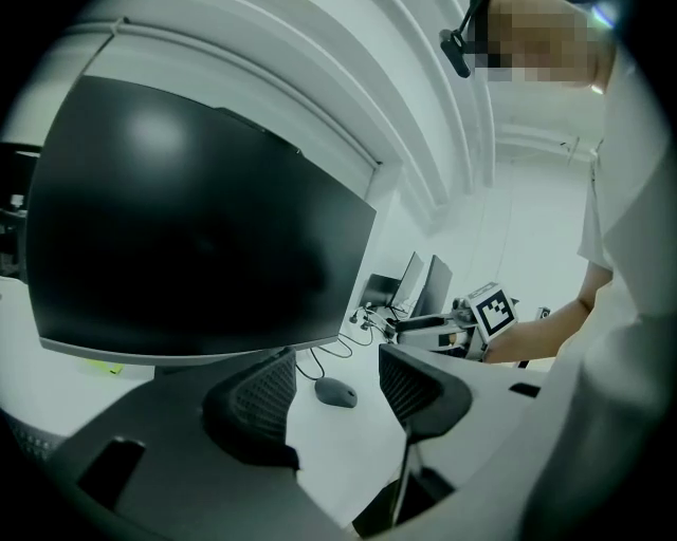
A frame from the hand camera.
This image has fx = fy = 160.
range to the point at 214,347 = 175 millimeters
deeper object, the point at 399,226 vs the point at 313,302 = the point at 399,226
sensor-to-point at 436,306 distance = 821 millimeters
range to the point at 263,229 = 193 millimeters
